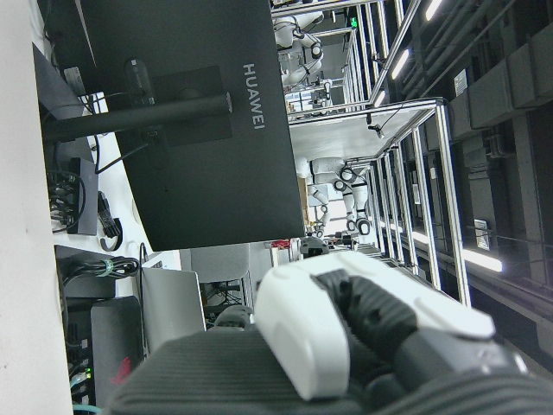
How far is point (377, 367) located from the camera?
0.094 metres

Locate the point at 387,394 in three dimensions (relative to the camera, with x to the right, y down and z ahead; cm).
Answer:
(2.3, 3.9, 8.4)

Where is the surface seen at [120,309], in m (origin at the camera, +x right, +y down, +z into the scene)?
(-0.307, 0.193, 0.783)

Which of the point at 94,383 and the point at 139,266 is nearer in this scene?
the point at 94,383

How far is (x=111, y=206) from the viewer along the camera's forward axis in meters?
0.865

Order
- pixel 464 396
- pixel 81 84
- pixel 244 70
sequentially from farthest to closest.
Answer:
pixel 81 84
pixel 244 70
pixel 464 396

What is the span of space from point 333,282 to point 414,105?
2.270 meters

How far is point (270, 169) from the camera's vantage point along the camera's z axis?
28.11 inches

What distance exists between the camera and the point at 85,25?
70.3 centimetres

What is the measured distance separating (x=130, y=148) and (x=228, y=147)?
7.65 inches

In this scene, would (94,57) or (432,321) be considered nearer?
(432,321)

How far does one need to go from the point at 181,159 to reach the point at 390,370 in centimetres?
69.2

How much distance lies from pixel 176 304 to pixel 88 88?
0.478m

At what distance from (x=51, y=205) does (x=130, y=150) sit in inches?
6.82

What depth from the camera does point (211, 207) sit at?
762 mm

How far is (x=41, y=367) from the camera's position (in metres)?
0.499

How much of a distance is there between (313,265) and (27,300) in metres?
0.506

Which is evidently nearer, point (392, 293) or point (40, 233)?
point (392, 293)

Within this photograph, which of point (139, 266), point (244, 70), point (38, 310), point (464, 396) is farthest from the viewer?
point (139, 266)

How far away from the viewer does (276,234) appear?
0.756 metres

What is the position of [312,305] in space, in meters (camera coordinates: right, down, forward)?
(0.008, 0.022, 0.092)

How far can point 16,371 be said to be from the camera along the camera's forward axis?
461 millimetres

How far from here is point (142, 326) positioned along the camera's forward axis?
864mm
